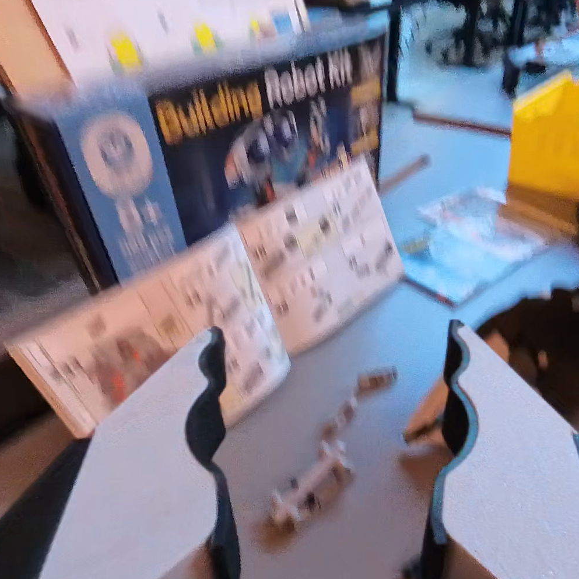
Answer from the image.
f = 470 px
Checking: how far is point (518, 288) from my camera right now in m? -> 0.495
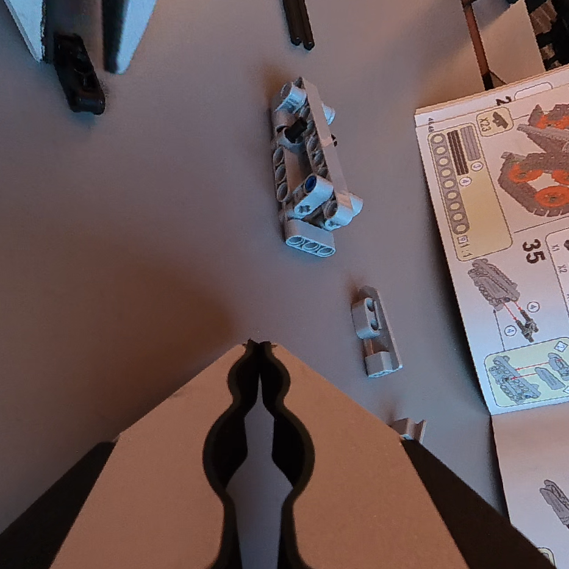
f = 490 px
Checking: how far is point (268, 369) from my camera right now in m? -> 0.120
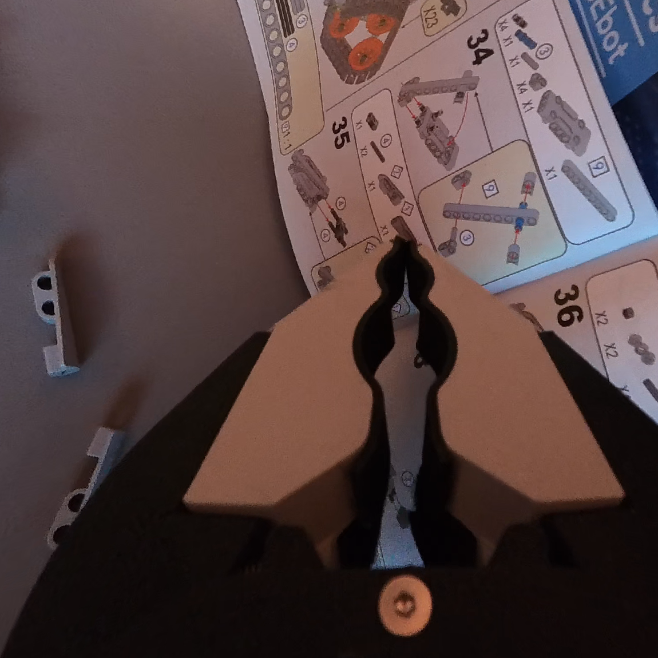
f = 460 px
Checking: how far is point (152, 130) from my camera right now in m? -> 0.187
